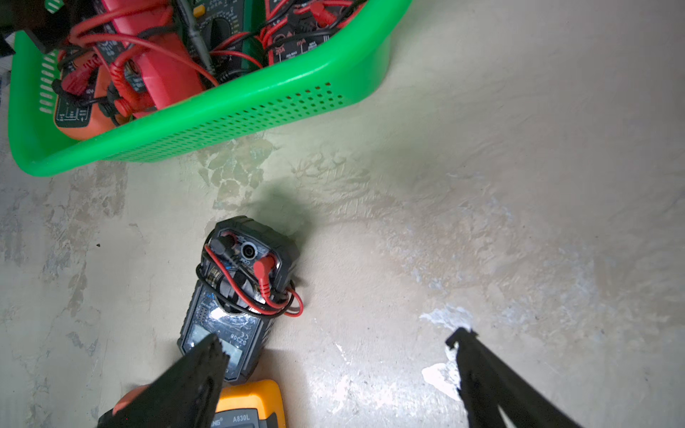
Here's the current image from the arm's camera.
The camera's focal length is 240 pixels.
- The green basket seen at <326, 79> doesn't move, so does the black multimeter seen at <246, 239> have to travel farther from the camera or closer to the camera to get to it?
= closer
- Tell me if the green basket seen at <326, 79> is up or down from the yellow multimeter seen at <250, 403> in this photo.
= up
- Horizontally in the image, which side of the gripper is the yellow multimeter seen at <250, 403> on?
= left
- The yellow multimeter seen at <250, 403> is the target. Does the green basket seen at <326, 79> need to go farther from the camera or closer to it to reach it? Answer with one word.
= farther
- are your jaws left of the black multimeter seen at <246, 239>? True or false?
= false
